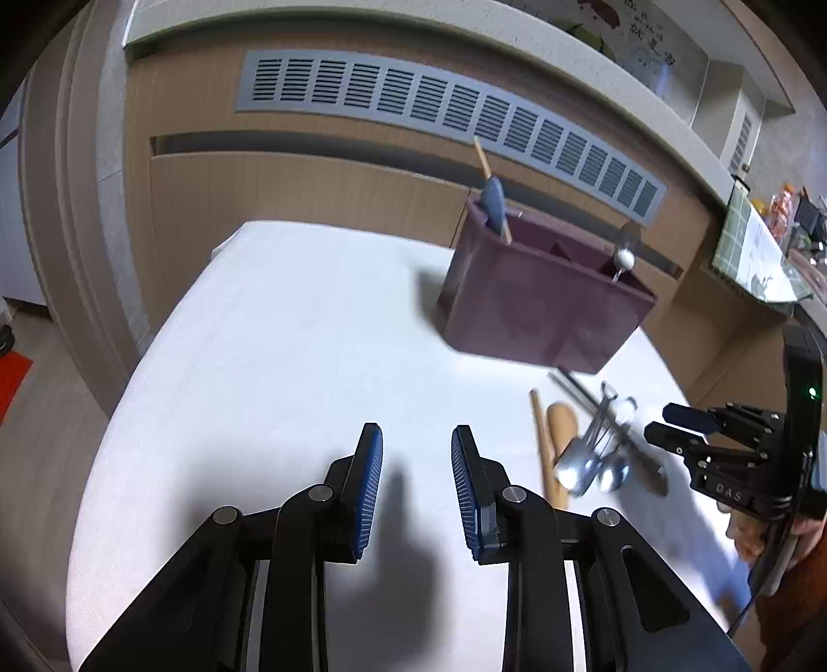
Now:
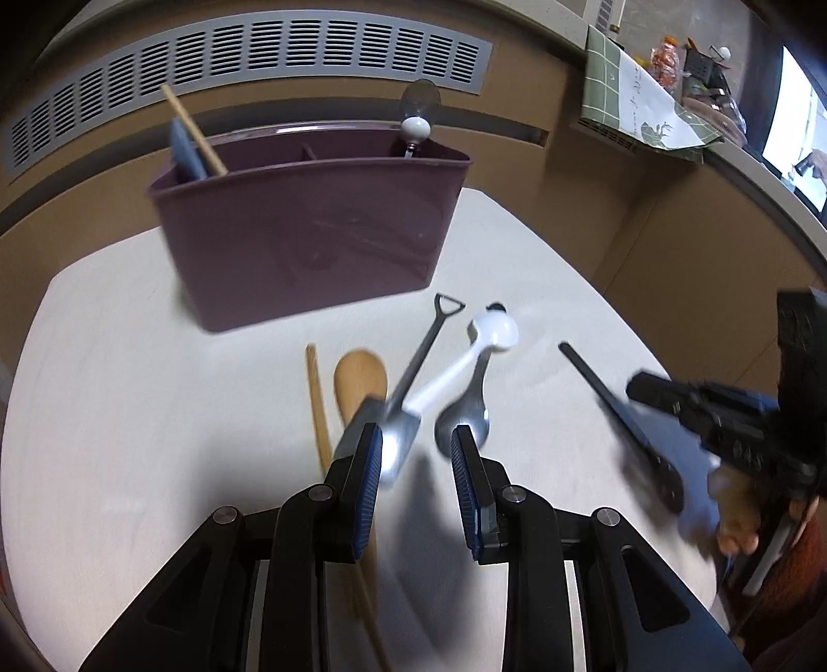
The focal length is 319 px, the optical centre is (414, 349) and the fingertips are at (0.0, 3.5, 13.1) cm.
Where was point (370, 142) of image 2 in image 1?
[594, 258]
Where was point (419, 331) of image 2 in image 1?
[592, 403]
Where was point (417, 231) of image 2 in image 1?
[610, 336]
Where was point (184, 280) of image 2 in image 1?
[448, 302]
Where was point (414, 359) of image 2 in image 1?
[594, 421]
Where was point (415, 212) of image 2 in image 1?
[616, 324]
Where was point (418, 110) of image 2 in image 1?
[627, 243]
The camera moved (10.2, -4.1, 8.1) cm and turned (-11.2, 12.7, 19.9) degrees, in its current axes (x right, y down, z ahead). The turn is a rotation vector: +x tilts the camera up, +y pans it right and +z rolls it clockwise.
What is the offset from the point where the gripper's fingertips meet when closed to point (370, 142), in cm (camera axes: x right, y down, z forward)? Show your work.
Match in image 1: (594, 258)
Lens distortion: too large to triangulate
Depth ≈ 19.7 cm
Right of the camera ≈ -3.2 cm
Down from the camera ≈ -15.2 cm
Offset = (right, down, depth) − fingertips = (-3.2, -15.2, 19.7) − (0.0, 3.5, 13.1) = (-3.2, -18.7, 6.6) cm
Between the fingers? no
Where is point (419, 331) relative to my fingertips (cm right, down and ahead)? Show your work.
Match in image 1: (592, 403)
Lens distortion: too large to triangulate
Depth ≈ 21.5 cm
Right of the camera = (x − centre x) × depth / focal length = (419 − 414) × 21.5 / 319 = 0.3 cm
Down from the camera = (y − centre y) × depth / focal length = (331 − 349) × 21.5 / 319 = -1.2 cm
Offset = (right, down, depth) − fingertips = (0.3, -1.2, 21.5) − (0.0, 3.5, 13.1) = (0.3, -4.7, 8.4) cm
Between the fingers? no
